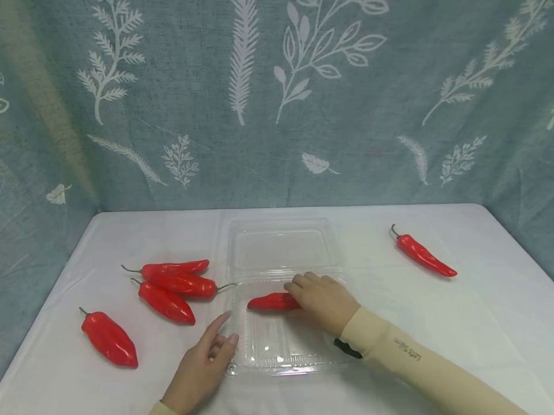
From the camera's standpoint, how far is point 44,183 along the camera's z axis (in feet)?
1.54

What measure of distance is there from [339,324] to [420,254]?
30.4 centimetres

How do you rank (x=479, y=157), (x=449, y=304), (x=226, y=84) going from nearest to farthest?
(x=226, y=84) < (x=449, y=304) < (x=479, y=157)

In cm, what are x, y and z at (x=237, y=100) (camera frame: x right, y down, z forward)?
(-7.0, -21.1, 50.1)

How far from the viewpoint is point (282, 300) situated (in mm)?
523

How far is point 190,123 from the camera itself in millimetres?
533

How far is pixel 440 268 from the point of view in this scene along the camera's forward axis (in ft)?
1.93

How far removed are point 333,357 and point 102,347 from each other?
0.37 metres

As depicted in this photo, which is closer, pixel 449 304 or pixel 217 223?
pixel 449 304

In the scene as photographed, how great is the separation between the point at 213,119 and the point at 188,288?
0.35m

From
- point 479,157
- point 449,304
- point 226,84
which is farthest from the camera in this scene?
point 479,157

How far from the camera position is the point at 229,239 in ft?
2.07

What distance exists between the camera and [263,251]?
611 millimetres

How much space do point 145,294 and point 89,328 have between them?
98mm

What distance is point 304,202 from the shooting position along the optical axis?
2.366 feet

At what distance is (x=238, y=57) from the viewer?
0.45 metres

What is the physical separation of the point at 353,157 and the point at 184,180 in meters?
0.38

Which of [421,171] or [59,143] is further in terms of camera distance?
[421,171]

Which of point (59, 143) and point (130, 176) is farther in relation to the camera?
point (130, 176)

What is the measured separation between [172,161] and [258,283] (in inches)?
13.13

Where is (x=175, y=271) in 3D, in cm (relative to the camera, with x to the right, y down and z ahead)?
(-19.3, 13.4, 53.2)

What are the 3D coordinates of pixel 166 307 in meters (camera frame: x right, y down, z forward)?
(-0.193, 0.193, 0.488)

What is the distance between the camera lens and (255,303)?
0.52 metres
